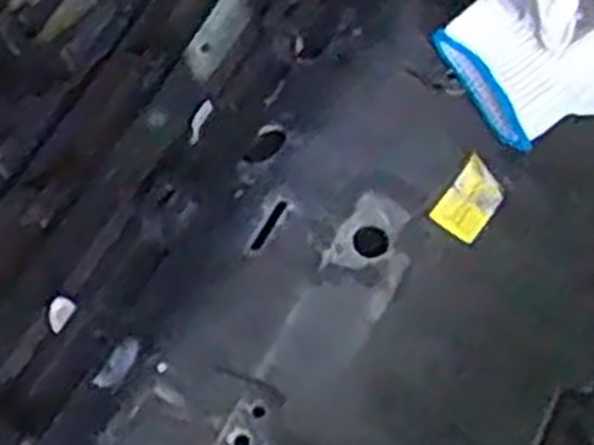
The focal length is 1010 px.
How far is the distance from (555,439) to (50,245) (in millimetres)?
253

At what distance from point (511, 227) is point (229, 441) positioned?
0.578ft

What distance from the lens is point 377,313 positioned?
1.610ft

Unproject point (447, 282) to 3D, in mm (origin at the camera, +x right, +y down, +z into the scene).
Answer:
(74, 29, 498)

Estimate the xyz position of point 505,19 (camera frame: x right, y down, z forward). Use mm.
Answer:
(114, -110, 540)

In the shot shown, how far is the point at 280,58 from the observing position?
54.5cm

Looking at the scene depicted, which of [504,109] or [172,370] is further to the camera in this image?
[504,109]

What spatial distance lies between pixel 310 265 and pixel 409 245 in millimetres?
51

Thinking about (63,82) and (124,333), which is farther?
(63,82)

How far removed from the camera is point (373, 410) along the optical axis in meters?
0.468

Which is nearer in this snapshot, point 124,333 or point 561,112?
point 124,333

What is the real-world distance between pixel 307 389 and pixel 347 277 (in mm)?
60

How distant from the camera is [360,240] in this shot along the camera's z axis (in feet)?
1.658

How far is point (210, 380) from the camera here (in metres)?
0.467

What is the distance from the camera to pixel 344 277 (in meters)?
0.496

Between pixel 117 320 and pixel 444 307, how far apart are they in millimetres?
156

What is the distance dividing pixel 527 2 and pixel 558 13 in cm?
1.8

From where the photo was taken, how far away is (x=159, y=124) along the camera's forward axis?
51.8 cm

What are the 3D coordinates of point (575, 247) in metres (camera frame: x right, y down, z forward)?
(0.141, 0.013, 0.506)

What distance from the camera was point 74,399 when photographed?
46.3 centimetres

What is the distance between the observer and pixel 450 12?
0.556 m
